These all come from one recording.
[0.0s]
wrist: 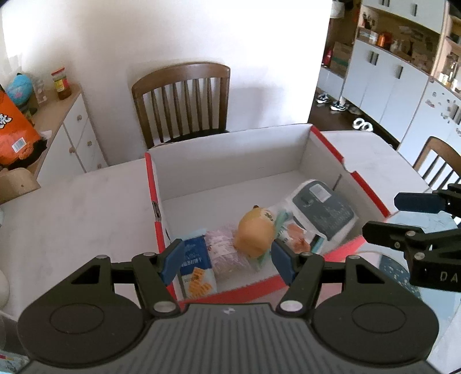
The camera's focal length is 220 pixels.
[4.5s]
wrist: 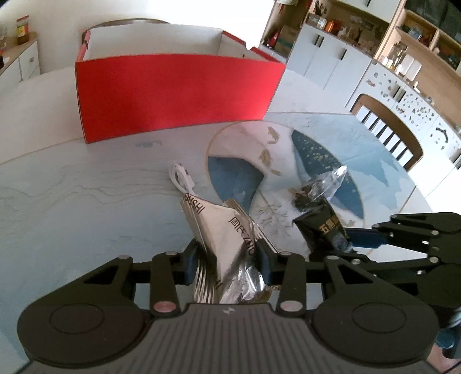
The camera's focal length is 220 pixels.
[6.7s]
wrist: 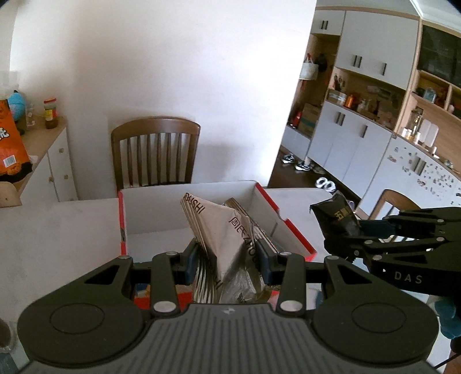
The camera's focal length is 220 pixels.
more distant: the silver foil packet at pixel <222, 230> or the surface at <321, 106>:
surface at <321, 106>
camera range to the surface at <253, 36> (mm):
912
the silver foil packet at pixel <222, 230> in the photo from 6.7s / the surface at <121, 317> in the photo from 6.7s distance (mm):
84
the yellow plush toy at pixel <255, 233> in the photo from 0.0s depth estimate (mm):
251
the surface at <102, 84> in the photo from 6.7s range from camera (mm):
776
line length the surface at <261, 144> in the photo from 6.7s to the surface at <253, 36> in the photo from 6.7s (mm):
682
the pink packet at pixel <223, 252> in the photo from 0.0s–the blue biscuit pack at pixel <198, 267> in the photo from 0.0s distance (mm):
36
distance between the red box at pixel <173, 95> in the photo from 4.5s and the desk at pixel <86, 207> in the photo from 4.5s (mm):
158
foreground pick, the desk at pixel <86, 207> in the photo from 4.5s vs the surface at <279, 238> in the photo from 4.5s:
desk at pixel <86, 207> in the photo from 4.5s
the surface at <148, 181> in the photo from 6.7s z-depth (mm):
1092
